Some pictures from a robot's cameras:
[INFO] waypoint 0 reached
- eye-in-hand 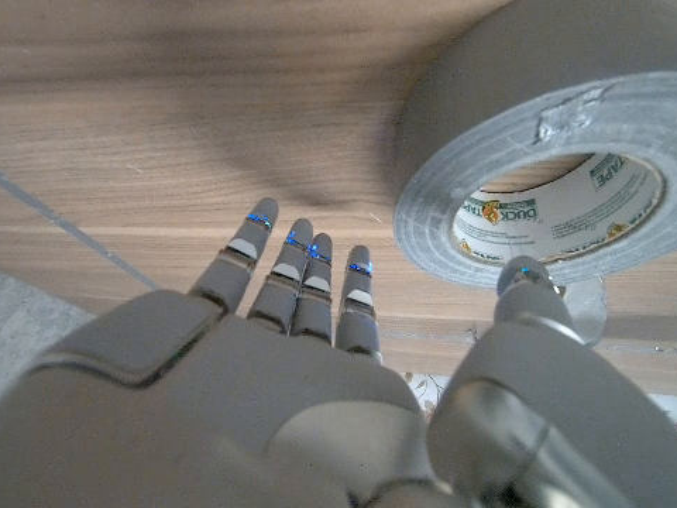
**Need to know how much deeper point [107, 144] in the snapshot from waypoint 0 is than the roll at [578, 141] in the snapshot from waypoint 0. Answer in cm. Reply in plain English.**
Around 8.1 centimeters deeper.

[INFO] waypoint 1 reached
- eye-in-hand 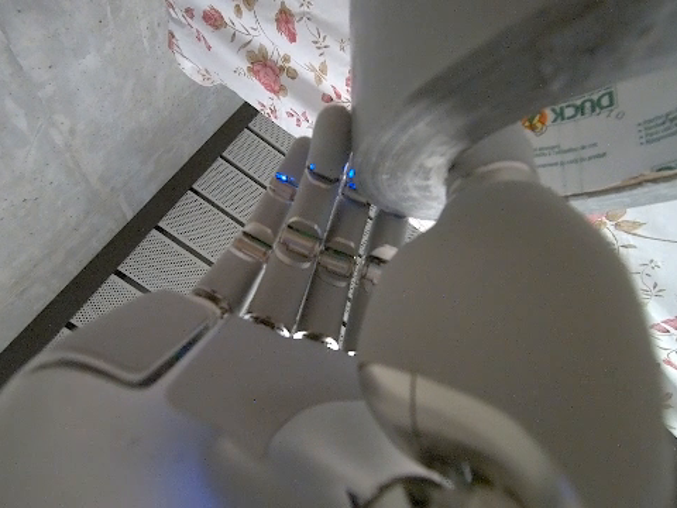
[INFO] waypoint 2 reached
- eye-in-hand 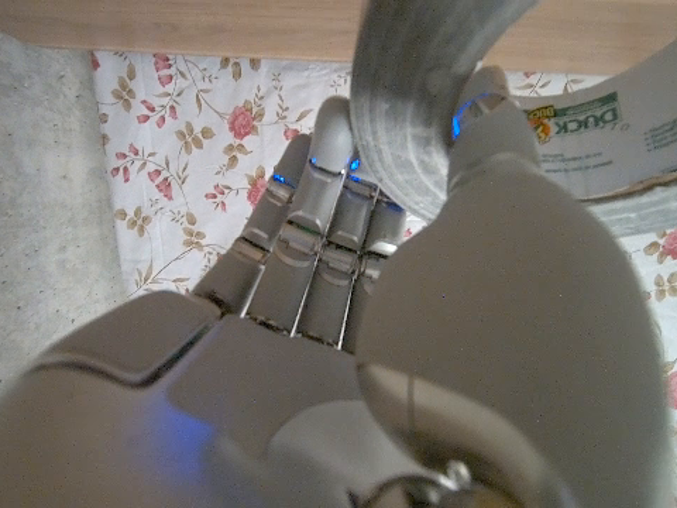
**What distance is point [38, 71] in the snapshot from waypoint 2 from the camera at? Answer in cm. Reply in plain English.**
It's 48.0 centimeters away.

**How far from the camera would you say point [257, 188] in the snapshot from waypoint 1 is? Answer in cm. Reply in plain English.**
About 116.3 centimeters from the camera.

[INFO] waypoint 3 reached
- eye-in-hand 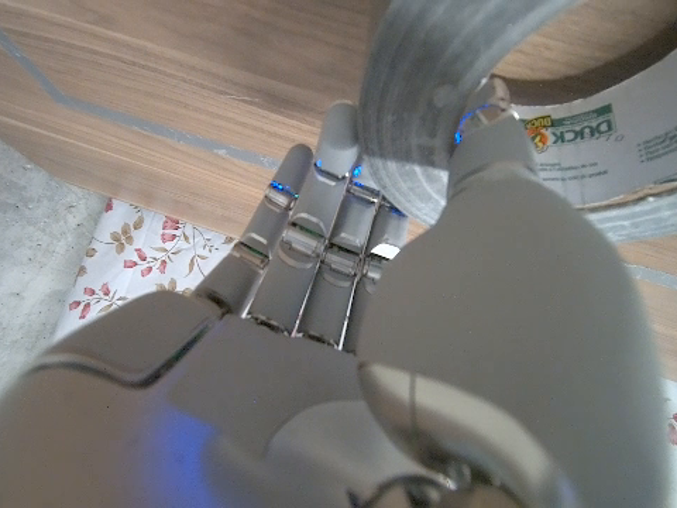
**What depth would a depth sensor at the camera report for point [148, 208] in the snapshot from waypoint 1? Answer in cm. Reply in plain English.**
97.3 centimeters or so.

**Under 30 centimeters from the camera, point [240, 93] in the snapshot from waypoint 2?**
no

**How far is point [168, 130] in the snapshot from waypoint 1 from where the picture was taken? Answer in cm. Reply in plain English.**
It's roughly 88.9 centimeters from the lens.

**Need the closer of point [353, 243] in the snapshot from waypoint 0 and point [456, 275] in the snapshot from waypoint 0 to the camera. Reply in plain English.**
That would be point [456, 275] in the snapshot from waypoint 0.

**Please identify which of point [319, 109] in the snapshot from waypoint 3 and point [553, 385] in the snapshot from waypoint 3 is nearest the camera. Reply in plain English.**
Point [553, 385] in the snapshot from waypoint 3 is closest.

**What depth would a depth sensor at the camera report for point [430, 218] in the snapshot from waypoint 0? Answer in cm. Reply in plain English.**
It's about 14.5 centimeters away.

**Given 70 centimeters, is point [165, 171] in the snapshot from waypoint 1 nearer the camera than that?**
no

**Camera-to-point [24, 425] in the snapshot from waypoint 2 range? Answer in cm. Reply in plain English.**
Point [24, 425] in the snapshot from waypoint 2 sits about 4.3 centimeters away.

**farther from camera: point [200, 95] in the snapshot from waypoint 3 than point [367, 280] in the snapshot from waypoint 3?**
yes

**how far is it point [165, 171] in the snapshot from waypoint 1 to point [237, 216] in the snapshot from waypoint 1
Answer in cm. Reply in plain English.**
That's roughly 26.0 centimeters.

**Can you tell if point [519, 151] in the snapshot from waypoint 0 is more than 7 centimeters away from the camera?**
yes

